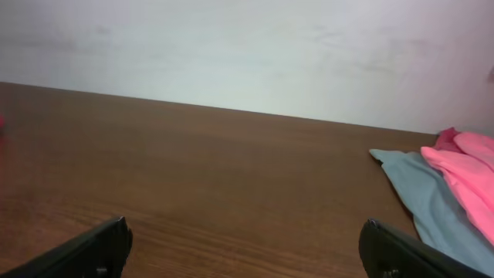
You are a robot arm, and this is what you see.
Determine the lateral and vertical displacement of the end effector required to align it with the grey-blue garment @ (448, 232) in the tool frame. I need it in cm. Round it.
Answer:
25cm to the right, 16cm down
Please say distance from gripper finger tip until the pink garment @ (467, 168). I need it in cm. Round it.
Answer:
approx. 45cm
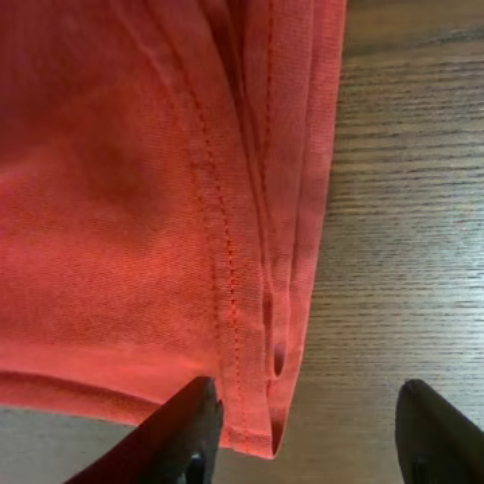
Determine the lateral and vertical displacement of the end effector required to align it with the salmon-pink garment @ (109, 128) in the tool frame. I need it in cm. Round it.
Answer:
5cm to the left, 5cm up
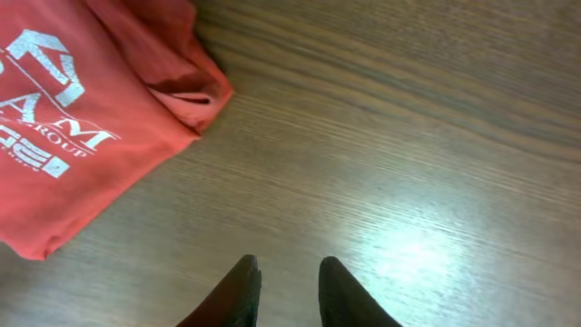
Determine the lateral and vertical displacement of the end effector required to align it with the salmon-pink garment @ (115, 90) in the tool frame. I need it in cm. Round it.
Answer:
10cm to the left, 4cm up
